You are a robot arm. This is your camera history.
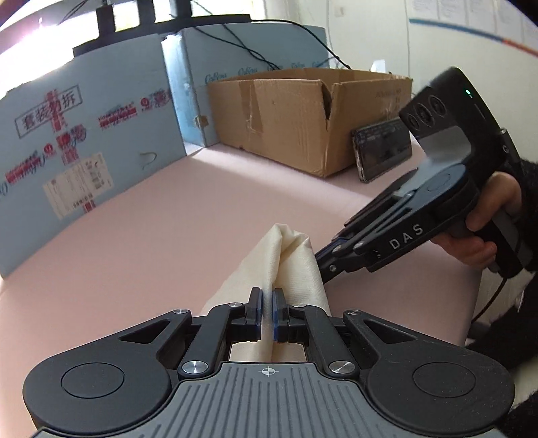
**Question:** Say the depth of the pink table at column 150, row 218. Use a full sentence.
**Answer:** The camera sees the pink table at column 150, row 218 at a depth of 32.7 cm.

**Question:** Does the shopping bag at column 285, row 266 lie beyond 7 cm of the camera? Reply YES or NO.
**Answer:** YES.

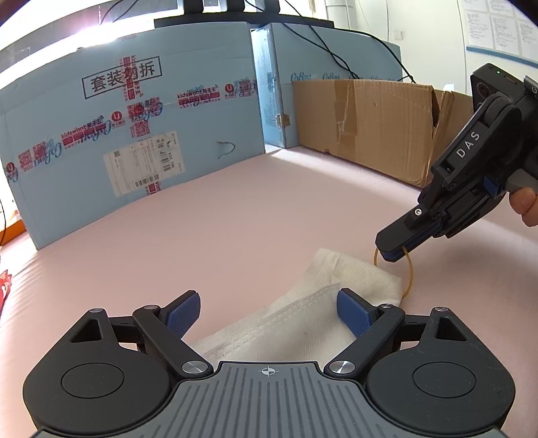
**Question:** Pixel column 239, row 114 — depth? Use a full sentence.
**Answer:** The photo places pixel column 239, row 114 at a depth of 42.0 cm.

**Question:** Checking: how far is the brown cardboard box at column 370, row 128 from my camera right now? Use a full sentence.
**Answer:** Measured from the camera, the brown cardboard box at column 370, row 128 is 32.5 cm away.

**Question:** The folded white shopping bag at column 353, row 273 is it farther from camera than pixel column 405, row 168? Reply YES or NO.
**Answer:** NO.

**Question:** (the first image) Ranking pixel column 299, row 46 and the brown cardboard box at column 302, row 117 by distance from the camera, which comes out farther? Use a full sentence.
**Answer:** Seen from the camera, of pixel column 299, row 46 and the brown cardboard box at column 302, row 117 the further one is pixel column 299, row 46.

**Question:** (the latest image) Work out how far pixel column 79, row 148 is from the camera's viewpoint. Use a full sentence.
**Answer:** The estimated depth of pixel column 79, row 148 from the camera is 28.2 cm.

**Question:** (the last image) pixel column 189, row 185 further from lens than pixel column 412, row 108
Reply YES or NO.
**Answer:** YES.

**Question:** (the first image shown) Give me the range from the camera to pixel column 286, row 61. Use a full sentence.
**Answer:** Pixel column 286, row 61 is at a depth of 54.5 cm.

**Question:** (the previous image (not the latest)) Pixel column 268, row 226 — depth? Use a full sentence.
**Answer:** Pixel column 268, row 226 sits 28.3 cm from the camera.

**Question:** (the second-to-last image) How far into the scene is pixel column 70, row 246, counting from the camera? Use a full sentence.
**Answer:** Pixel column 70, row 246 lies at roughly 29.9 cm from the camera.

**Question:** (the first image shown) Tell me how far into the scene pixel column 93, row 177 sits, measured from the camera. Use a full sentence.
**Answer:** From where the picture was taken, pixel column 93, row 177 is about 36.0 cm away.

